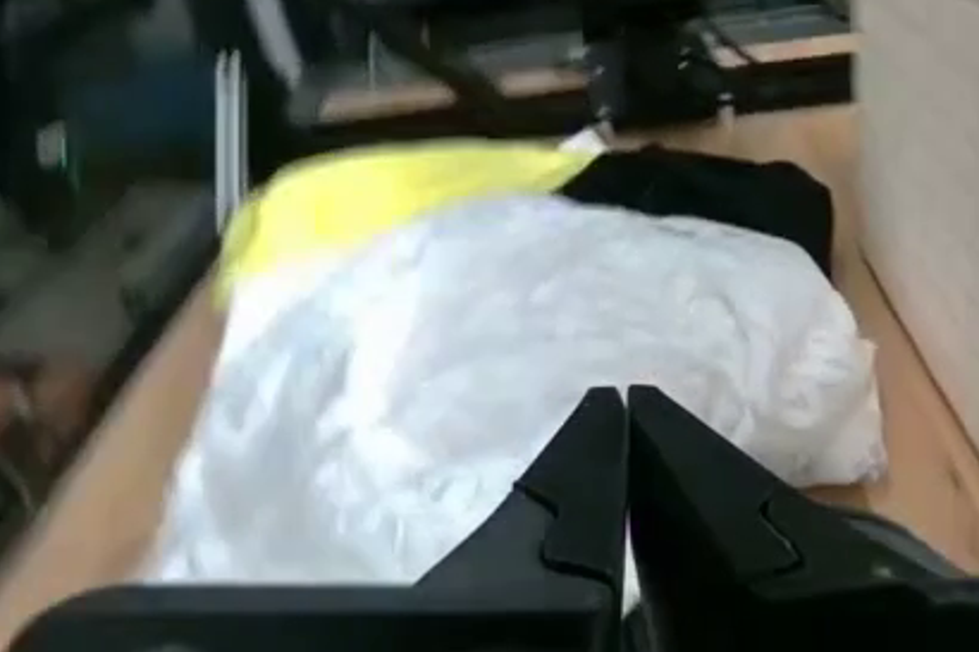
<question>I wonder which is closer to the gripper fingertips, the black cloth seen at (760,197) or the white cloth seen at (419,352).</question>
<answer>That would be the white cloth.</answer>
